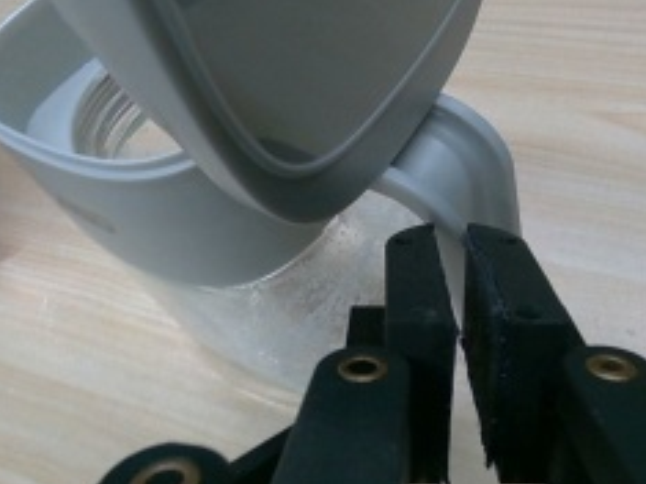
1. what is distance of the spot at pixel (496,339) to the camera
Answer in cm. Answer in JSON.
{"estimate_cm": 7.4}
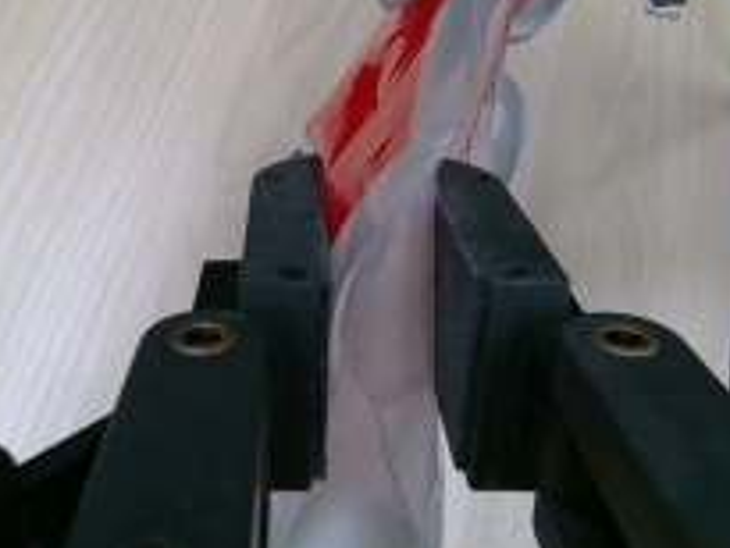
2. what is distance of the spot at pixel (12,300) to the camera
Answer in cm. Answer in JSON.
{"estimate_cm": 35.5}
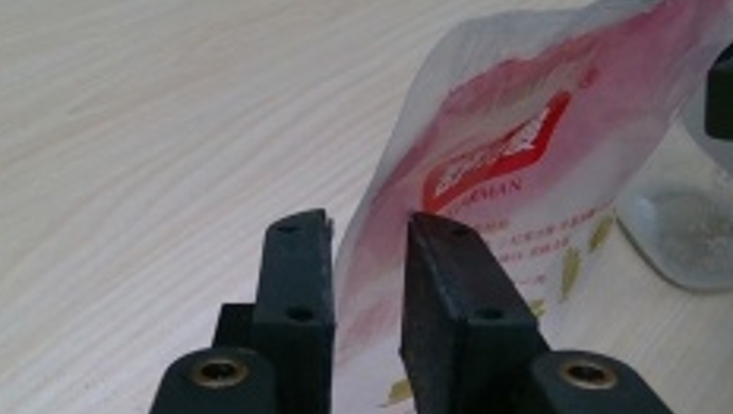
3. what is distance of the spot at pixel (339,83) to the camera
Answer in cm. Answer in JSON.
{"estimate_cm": 42.0}
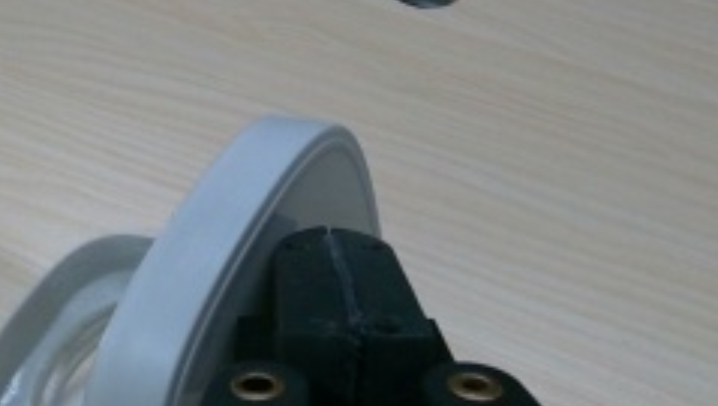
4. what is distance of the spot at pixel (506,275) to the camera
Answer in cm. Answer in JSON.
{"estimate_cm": 30.8}
